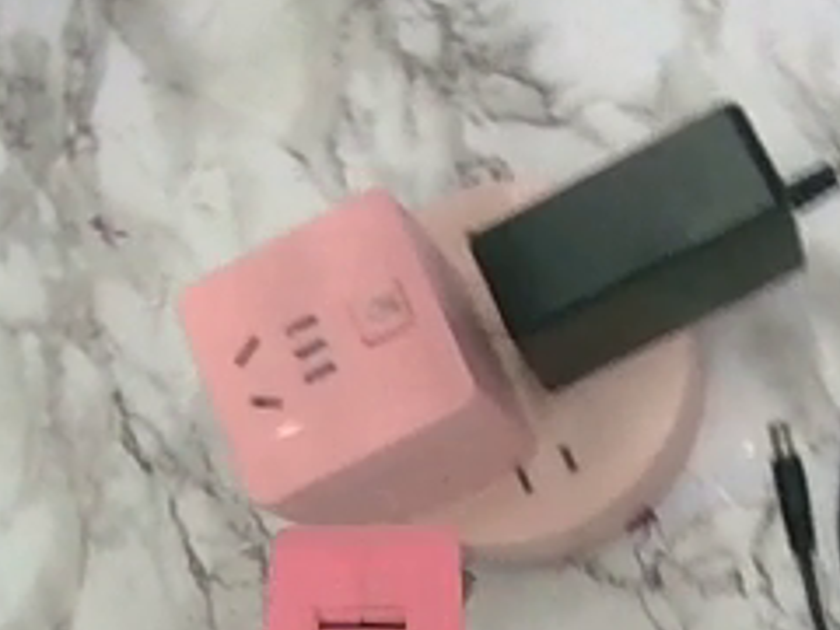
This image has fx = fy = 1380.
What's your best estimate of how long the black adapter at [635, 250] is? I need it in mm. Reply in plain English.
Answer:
Judging from the image, the black adapter at [635, 250] is about 70 millimeters long.
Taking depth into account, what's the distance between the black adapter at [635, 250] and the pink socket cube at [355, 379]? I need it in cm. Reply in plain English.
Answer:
From the black adapter at [635, 250] to the pink socket cube at [355, 379] it is 7.1 centimeters.
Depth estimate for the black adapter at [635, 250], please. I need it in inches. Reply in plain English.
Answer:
The range from the camera to the black adapter at [635, 250] is 12.4 inches.
